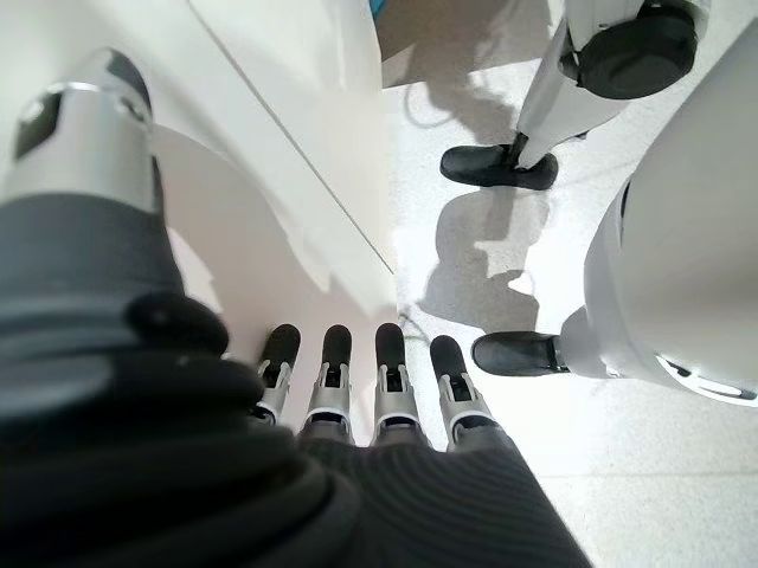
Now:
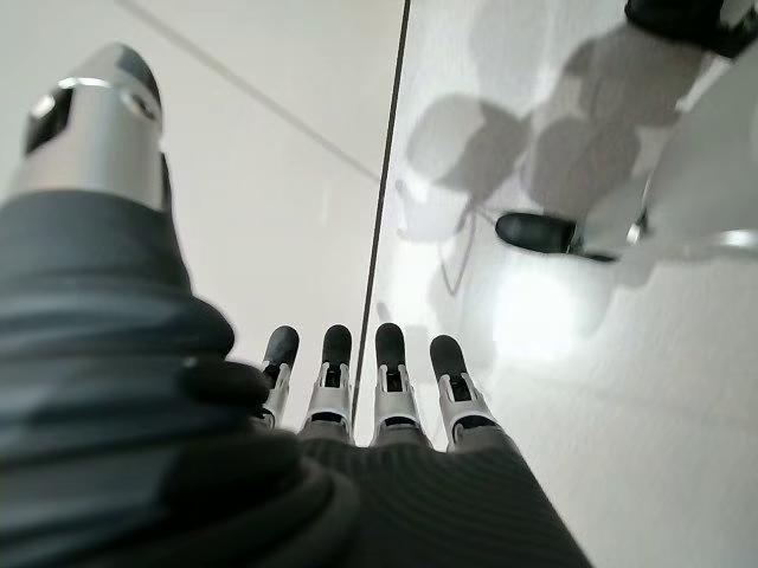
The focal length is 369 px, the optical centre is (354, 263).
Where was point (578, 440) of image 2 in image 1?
[704, 549]
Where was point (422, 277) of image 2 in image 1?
hidden
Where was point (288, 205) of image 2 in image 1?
[346, 307]
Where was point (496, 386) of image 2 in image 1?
[590, 502]
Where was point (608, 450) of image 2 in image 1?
[738, 550]
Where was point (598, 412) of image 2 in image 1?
[713, 504]
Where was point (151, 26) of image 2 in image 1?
[218, 46]
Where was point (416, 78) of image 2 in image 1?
[400, 168]
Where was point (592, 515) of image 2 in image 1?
out of view
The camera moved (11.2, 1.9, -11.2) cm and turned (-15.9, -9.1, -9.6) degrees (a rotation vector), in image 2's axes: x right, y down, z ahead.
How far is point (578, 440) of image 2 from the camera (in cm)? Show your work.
Same point in image 1: (704, 549)
Lens distortion: too large to triangulate
Estimated depth ≈ 62.7 cm
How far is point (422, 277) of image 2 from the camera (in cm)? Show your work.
Same point in image 1: hidden, so can't triangulate
Estimated depth ≈ 69.4 cm
